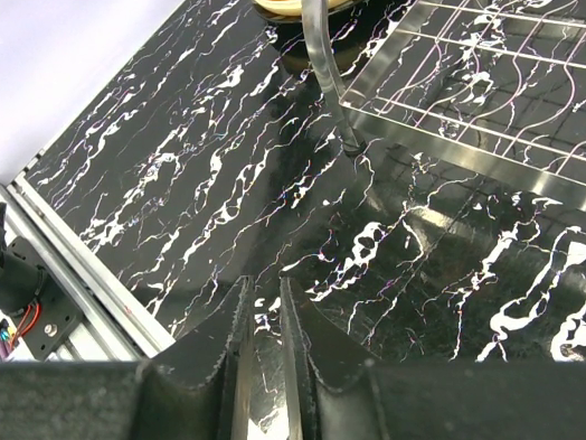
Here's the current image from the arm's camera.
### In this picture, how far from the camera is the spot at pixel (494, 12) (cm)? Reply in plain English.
From the viewpoint of this photo, the spot at pixel (494, 12) is 47.6 cm away.

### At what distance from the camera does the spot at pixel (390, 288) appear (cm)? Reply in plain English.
The spot at pixel (390, 288) lies at roughly 37.1 cm from the camera.

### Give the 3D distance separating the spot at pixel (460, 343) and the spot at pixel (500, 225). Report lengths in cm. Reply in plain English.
A straight line from the spot at pixel (460, 343) to the spot at pixel (500, 225) would be 10.3 cm long.

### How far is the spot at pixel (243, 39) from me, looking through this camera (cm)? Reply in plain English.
From where the picture was taken, the spot at pixel (243, 39) is about 62.1 cm away.

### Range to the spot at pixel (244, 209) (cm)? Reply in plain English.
Seen from the camera, the spot at pixel (244, 209) lies at a depth of 47.0 cm.

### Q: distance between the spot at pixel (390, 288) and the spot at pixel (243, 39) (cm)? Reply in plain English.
The segment joining the spot at pixel (390, 288) and the spot at pixel (243, 39) has a length of 42.8 cm.

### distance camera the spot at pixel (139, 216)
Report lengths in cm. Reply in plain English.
From the viewpoint of this photo, the spot at pixel (139, 216) is 52.5 cm away.

